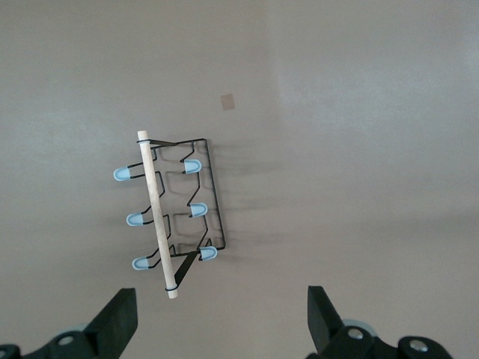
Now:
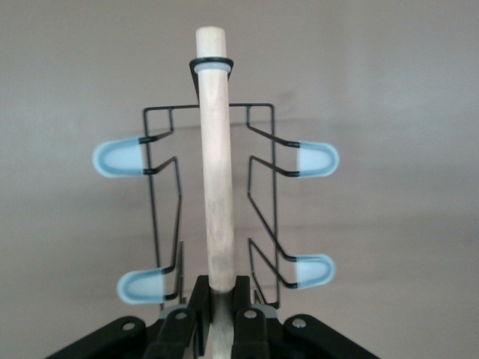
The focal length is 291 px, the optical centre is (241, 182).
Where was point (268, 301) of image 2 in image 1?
[224, 243]
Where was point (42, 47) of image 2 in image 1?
[62, 73]
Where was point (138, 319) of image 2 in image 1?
on the gripper
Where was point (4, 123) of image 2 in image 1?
[38, 125]
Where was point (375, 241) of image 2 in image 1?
[296, 197]
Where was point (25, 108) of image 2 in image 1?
[52, 114]
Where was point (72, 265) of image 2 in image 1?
[87, 223]
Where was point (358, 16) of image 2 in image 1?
[274, 41]
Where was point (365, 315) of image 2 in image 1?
[293, 250]
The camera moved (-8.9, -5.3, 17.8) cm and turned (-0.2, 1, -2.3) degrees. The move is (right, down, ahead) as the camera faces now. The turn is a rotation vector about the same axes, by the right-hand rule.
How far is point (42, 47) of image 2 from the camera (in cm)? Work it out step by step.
In image 1: (62, 73)
Lens distortion: small
Without the rotation = (62, 73) rotated by (0.2, -1, 2.3) degrees = (59, 63)
Parallax in x = 59 - 42 = 17 px
Pixels from centre = 59 - 241 = -182 px
Depth = (focal length * move right - pixels from centre * move ahead) / parallax = (291 * (-8.9) - (-182) * 17.8) / 17 = (-2589.9 - (-3239.6)) / 17 = 649.7 / 17 = 38.2 cm
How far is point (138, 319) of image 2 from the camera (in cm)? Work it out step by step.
In image 1: it moves with the camera, so can't triangulate
Depth by eye ~ 11.6 cm
